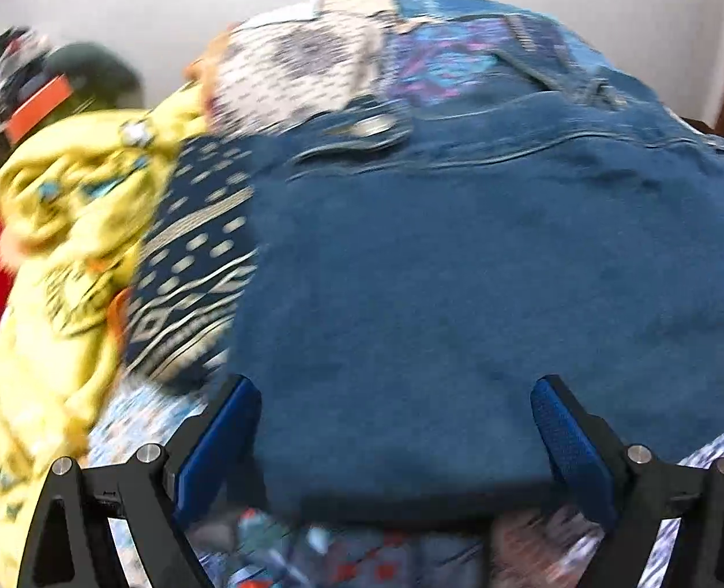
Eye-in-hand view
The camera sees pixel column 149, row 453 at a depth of 7 centimetres.
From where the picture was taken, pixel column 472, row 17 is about 39 centimetres away.
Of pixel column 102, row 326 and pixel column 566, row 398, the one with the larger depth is pixel column 102, row 326.
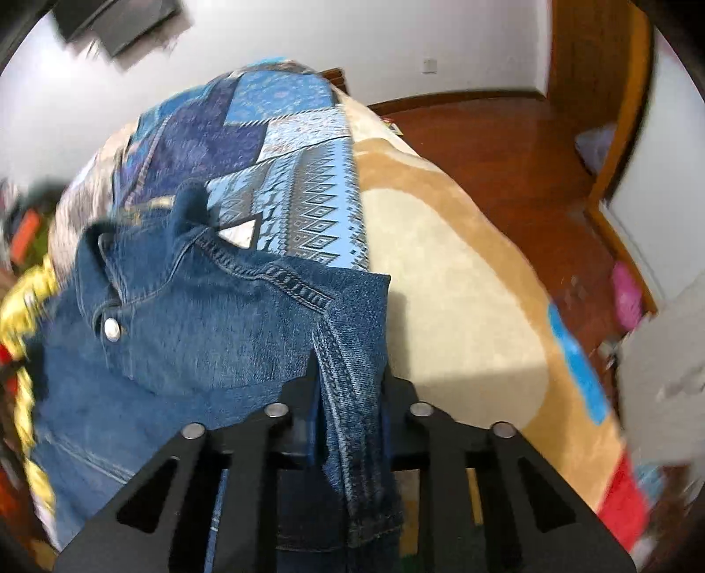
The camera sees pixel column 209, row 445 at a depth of 6 centimetres.
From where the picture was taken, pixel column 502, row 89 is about 115 centimetres away.
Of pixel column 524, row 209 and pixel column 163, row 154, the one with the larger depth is pixel column 524, row 209.
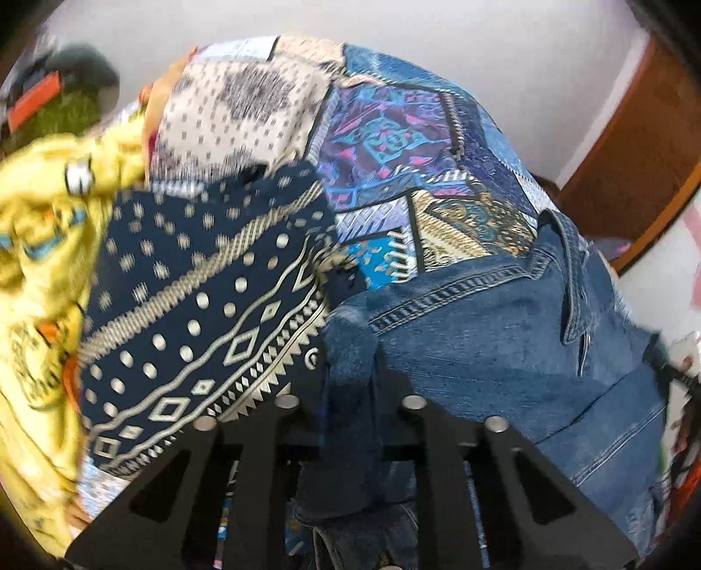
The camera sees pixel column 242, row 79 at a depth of 26 centimetres.
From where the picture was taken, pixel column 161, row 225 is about 17 centimetres away.
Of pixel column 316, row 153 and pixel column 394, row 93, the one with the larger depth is pixel column 394, row 93.
